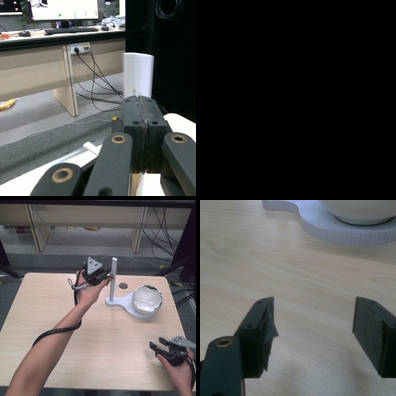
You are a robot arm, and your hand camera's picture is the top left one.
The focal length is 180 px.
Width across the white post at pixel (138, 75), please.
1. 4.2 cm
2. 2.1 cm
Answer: 2
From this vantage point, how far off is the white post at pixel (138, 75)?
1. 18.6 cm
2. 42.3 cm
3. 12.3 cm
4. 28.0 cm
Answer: 3
